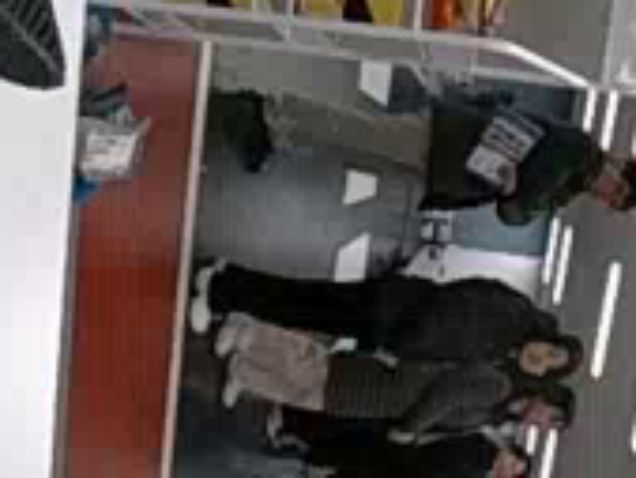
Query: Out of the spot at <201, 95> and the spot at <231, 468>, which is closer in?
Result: the spot at <201, 95>
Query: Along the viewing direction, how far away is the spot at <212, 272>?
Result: about 361 centimetres
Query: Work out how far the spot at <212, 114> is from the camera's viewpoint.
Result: about 336 centimetres
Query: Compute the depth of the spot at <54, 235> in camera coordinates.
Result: about 52 centimetres
